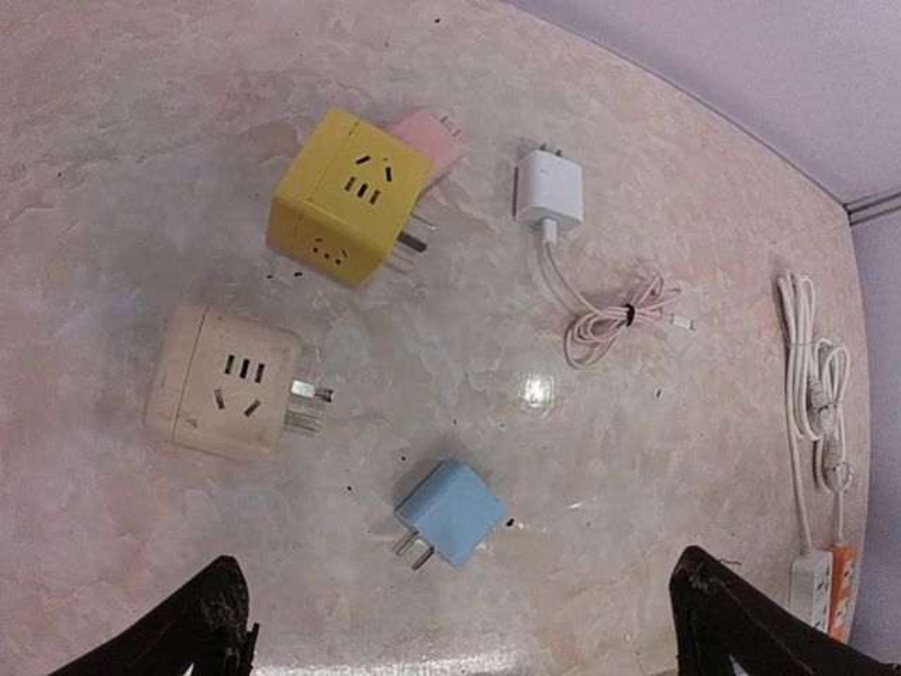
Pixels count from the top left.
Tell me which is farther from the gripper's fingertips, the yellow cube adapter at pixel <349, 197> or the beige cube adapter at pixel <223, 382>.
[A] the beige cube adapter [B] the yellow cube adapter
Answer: [B] the yellow cube adapter
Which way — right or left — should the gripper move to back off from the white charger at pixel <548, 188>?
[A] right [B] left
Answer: [B] left
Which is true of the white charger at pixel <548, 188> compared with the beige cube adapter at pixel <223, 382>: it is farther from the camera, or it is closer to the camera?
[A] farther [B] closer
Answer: [A] farther
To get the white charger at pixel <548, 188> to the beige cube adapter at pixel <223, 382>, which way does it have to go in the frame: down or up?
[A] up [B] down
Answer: [B] down
